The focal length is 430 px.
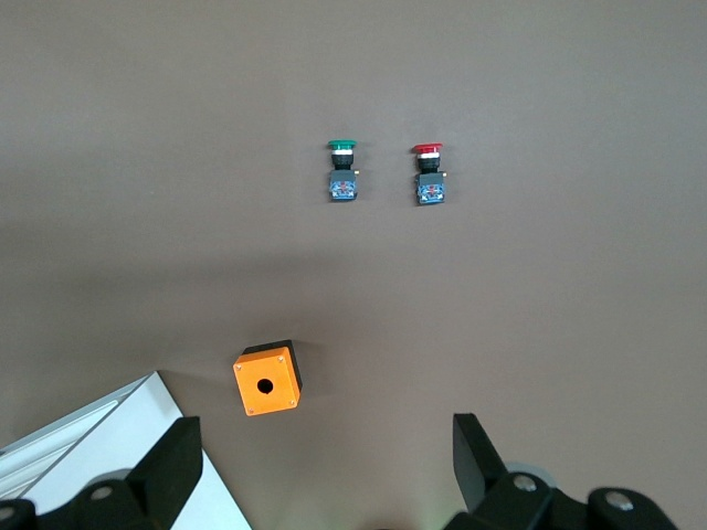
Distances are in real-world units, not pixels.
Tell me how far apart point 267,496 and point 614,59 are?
815mm

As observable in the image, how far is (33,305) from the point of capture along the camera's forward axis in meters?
0.630

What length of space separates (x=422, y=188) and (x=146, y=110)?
0.387 meters

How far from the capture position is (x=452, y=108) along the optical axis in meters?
0.569

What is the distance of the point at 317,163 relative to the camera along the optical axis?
585 mm

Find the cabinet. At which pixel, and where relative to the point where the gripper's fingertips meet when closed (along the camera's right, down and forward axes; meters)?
(267, 381), offset (-0.112, 0.100, 0.430)

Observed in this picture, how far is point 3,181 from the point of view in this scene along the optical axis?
596 millimetres

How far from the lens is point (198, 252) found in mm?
612

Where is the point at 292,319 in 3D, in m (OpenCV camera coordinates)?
(-0.094, 0.078, 0.629)

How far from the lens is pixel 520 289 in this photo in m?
0.615

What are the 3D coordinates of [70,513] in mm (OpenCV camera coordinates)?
(-67, 58, 99)

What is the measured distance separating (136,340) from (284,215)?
11.65 inches

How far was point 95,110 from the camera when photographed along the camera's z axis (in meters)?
0.576

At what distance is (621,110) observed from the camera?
0.565 m

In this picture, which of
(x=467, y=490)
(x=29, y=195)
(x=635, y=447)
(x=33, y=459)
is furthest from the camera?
(x=635, y=447)

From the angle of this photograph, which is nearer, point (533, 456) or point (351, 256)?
point (351, 256)

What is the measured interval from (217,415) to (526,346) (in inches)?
19.00

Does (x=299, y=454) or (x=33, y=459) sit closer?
(x=33, y=459)
